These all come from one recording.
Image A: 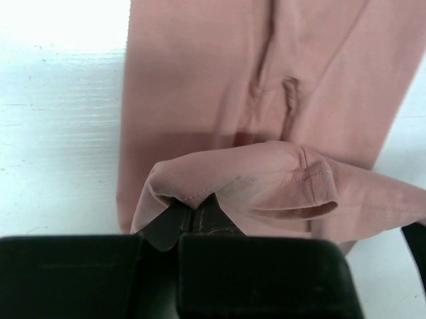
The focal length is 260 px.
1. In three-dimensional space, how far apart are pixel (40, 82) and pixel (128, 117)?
5.8 cm
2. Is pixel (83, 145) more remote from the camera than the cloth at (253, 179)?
Yes
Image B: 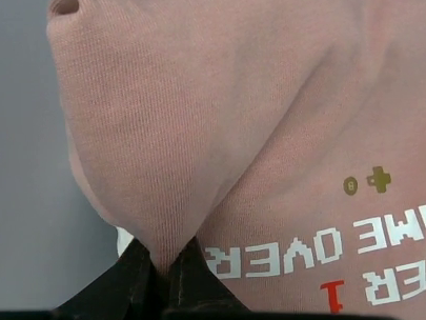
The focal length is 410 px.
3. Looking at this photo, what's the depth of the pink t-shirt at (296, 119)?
15.9 cm
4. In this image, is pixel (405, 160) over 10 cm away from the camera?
Yes
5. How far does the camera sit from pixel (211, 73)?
13.4 cm
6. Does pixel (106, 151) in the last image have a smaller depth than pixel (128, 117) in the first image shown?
Yes
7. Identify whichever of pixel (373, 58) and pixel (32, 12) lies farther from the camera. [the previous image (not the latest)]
Pixel (373, 58)
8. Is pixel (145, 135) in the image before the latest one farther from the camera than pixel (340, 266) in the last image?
Yes
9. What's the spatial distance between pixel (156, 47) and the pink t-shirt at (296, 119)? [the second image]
6.2 cm
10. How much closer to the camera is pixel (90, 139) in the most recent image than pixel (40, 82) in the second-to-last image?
4.9 cm
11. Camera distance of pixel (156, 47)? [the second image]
12.5 cm
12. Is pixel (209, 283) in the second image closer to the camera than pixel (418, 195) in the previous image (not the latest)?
Yes
